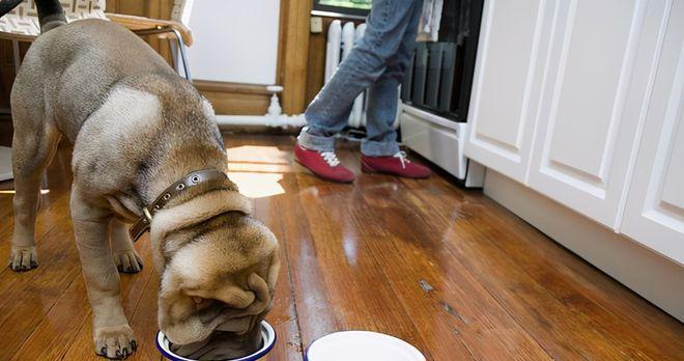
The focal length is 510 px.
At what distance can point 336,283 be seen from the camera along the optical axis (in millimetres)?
1352

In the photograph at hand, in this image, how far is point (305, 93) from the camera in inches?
138

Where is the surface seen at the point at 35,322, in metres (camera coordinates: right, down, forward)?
(-0.64, 0.30, 1.08)

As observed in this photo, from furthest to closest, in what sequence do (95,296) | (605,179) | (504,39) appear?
(504,39) → (605,179) → (95,296)

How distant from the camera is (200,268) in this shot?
73cm

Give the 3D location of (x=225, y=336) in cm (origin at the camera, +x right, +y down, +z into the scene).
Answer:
(-18, 24, 79)

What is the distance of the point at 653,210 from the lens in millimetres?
1300

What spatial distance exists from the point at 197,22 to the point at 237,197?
8.62ft

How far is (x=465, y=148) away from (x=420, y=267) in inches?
37.8

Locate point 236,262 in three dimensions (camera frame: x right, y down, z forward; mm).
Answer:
(-153, 120, 748)

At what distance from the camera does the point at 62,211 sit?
173cm

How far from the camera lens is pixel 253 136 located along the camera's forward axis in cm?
345

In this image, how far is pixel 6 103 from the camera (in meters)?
2.86

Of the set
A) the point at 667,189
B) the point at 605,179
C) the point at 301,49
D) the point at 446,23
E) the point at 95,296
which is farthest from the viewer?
the point at 301,49

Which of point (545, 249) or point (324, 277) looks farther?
point (545, 249)

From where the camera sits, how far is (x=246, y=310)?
0.77m

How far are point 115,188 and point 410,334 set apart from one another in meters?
0.68

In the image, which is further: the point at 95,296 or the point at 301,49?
the point at 301,49

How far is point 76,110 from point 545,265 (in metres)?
1.36

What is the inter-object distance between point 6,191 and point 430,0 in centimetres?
198

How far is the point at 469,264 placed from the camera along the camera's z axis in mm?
1556

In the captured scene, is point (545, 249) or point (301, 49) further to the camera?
point (301, 49)

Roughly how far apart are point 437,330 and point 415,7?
1.56 m
